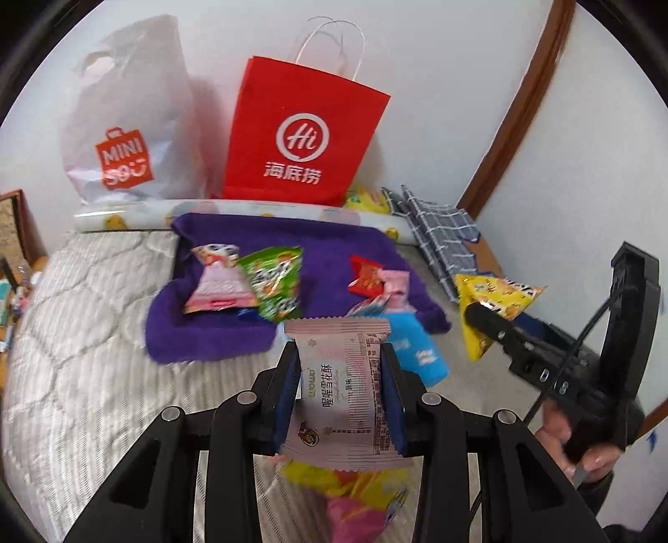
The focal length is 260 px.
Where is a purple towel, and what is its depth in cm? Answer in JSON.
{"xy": [177, 336], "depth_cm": 18.8}
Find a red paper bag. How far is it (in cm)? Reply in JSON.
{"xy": [304, 125], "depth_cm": 34.3}
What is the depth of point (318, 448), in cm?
9.0
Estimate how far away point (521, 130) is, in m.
0.51
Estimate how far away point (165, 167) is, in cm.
27.7
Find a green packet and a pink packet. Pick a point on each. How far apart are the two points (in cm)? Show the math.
Green packet: pixel (272, 270), depth ≈ 24.3 cm
Pink packet: pixel (223, 287), depth ≈ 24.0 cm
Offset in the image plane ≈ 5.4 cm
Depth offset = 24.3 - 24.0 = 0.3 cm
Total distance = √(offset in the image plane² + depth offset²) = √(5.4² + 0.3²) = 5.4 cm
